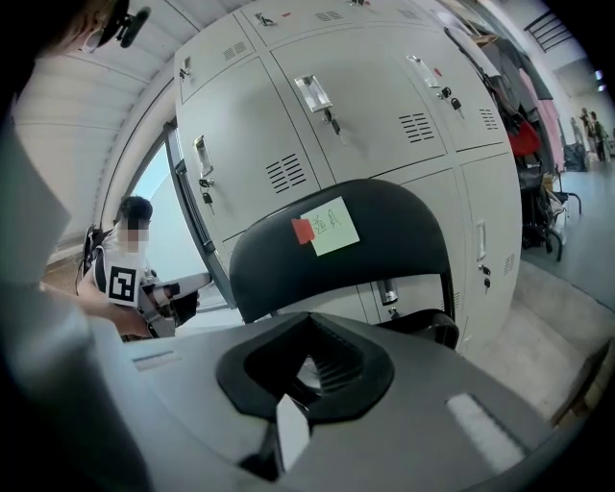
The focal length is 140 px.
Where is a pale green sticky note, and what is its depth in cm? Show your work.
Pixel: (333, 230)
Endpoints: (321, 205), (339, 248)
Size in pixels = sqrt((339 - 321)**2 + (248 - 205)**2) = 47 px
Physical size ~ 7.5 cm
Depth = focal length * physical size / size in pixels = 140 * 7.5 / 47 = 22.3 cm
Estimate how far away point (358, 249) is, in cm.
22.7
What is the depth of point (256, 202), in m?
0.284
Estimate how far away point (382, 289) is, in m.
0.295
